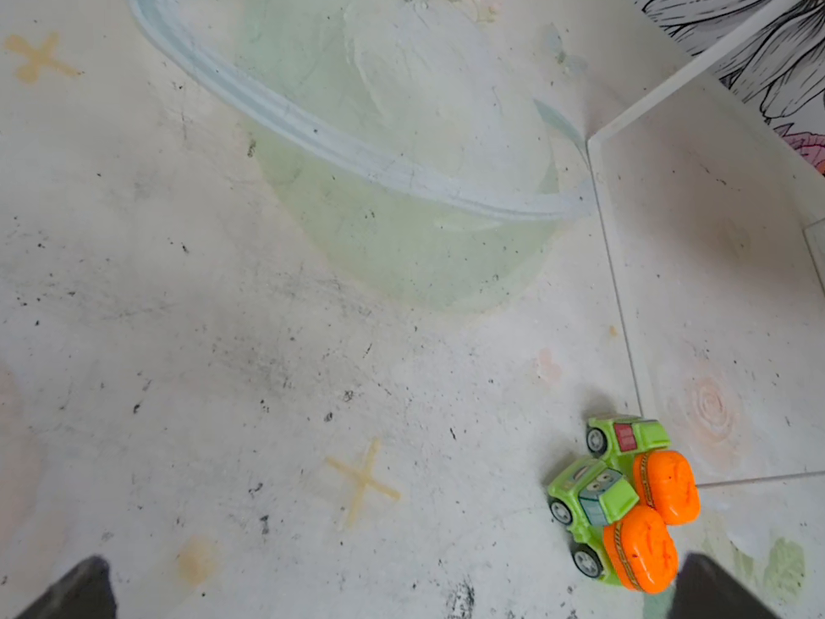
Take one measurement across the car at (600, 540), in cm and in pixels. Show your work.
True size ~ 4.0 cm
Edge pixels: (575, 564), (642, 503)
Apparent size = sqrt((642 - 575)**2 + (564 - 503)**2) = 91 px
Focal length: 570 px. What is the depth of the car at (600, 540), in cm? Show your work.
Distance from the camera = focal length * true size / apparent size = 570 * 4.0 / 91 = 25.1 cm
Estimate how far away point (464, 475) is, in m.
0.24
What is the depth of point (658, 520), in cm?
23.7
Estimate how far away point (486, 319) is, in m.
0.27
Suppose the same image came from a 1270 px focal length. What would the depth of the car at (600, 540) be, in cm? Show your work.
Distance from the camera = focal length * true size / apparent size = 1270 * 4.0 / 91 = 55.8 cm
